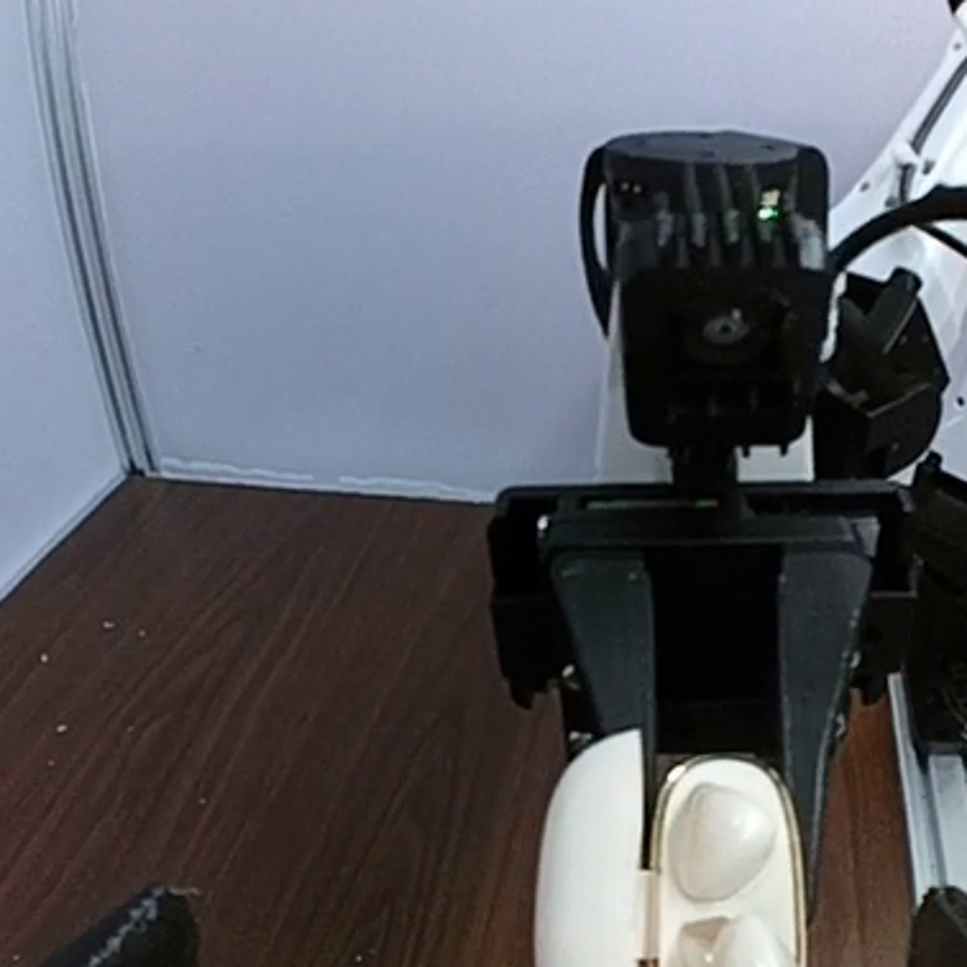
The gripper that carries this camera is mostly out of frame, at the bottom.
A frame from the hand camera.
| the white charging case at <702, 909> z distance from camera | 4.7 inches |
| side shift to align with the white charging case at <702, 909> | right: 0.9 inches |
